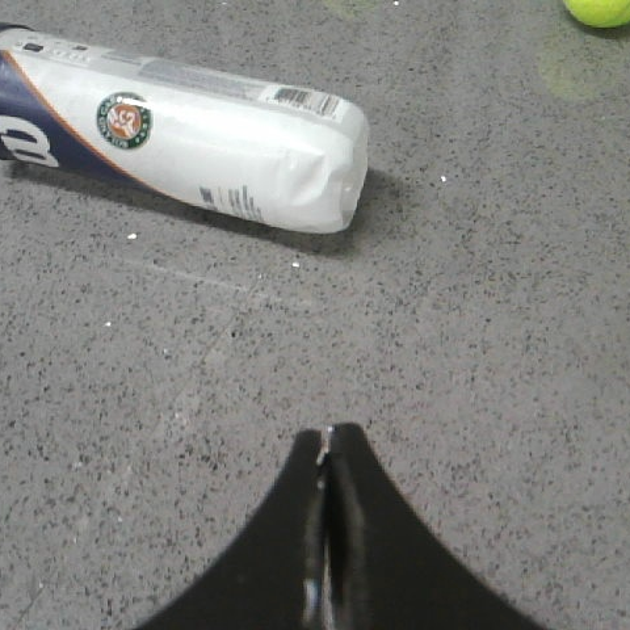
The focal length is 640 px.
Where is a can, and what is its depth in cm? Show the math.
Position in the image: (263, 151)
Edge pixels: (142, 187), (173, 62)
Apparent size = sqrt((173 - 142)^2 + (187 - 62)^2) = 129 px
Physical size ≈ 6.5 cm
Distance from the camera = focal length * physical size / apparent size = 640 * 6.5 / 129 = 32.2 cm
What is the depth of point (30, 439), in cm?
29.1
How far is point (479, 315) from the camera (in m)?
0.334
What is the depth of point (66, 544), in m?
0.265
